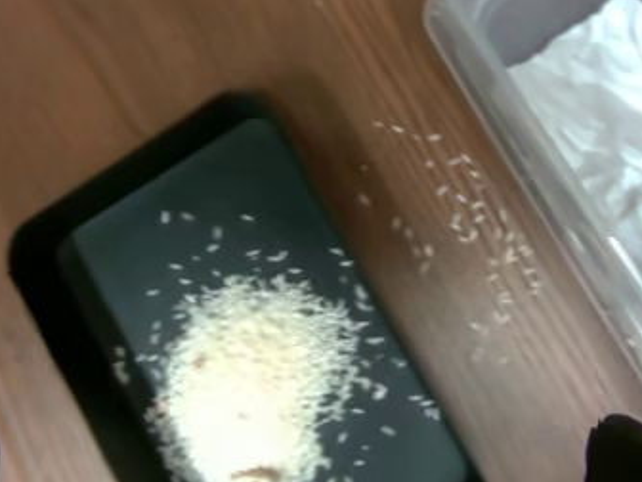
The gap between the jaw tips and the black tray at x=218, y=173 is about 29.7 cm.
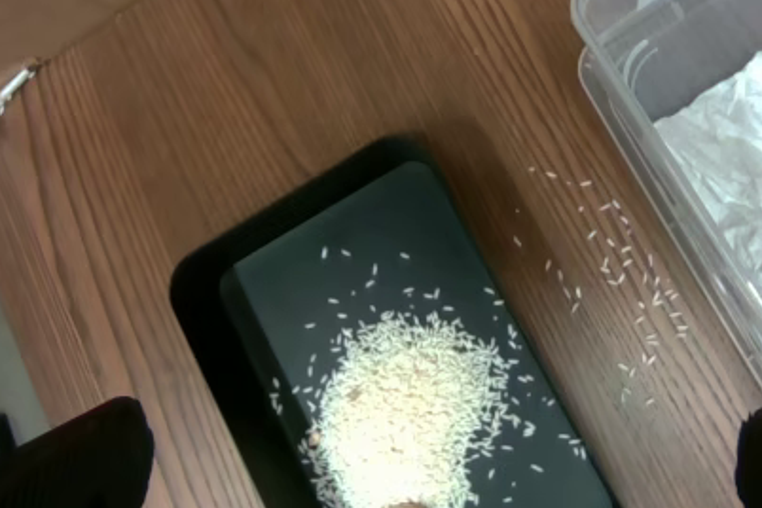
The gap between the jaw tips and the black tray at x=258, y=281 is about 33.8 cm.
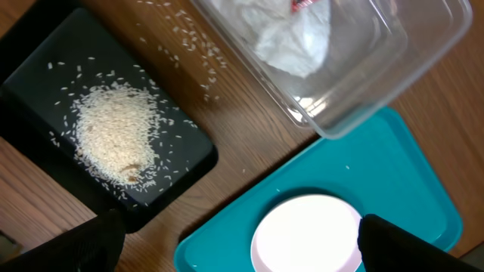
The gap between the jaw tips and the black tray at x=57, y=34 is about 35.2 cm.
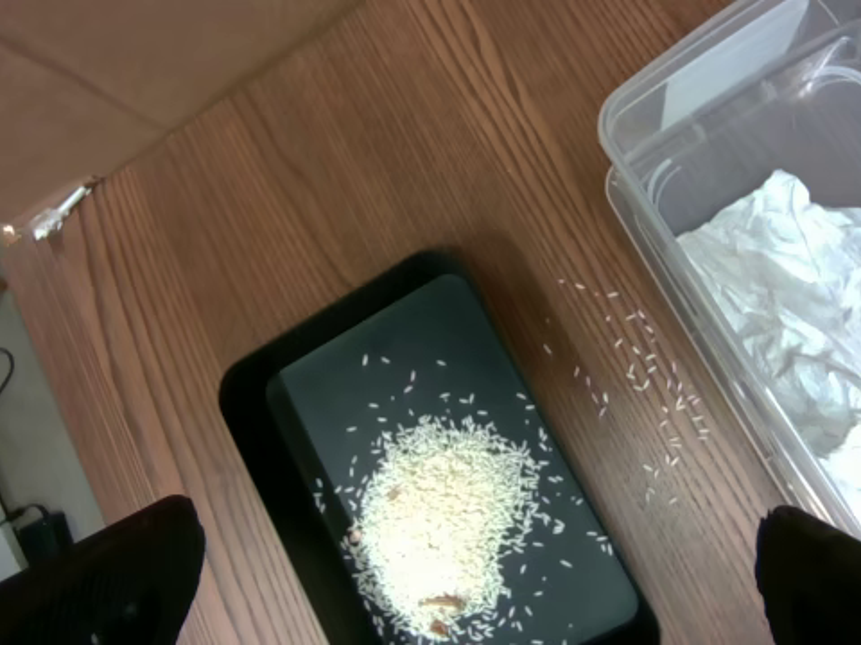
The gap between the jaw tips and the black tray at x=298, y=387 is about 34.0 cm.
